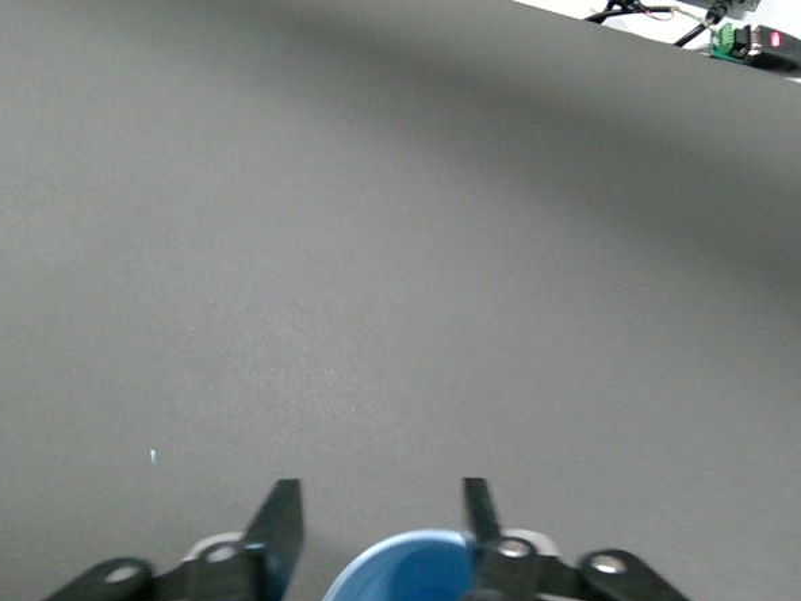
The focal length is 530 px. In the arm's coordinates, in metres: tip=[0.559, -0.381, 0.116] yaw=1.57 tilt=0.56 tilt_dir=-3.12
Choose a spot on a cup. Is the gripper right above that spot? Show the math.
Cup: pixel (398, 596)
Spot straight below the gripper: (385, 533)
Error right in the picture ≈ 0.002 m
Error up in the picture ≈ -0.019 m
Picture right, in the arm's axes = (cos(yaw), sin(yaw)) = (cos(1.57), sin(1.57)) = (0.001, 1.000)
Picture up, in the arm's axes = (-sin(yaw), cos(yaw)) = (-1.000, 0.001)
Move = error right × picture right + error up × picture up = 0.002 × (0.001, 1.000) + (-0.019) × (-1.000, 0.001) = (0.019, 0.002) m
Goal = tip + move = (0.559, -0.381) + (0.019, 0.002) = (0.578, -0.379) m
Distance to move = √(0.019² + 0.002²) = 0.019 m
Lined up (within 0.02 m)? 0.019 < 0.02, so yes
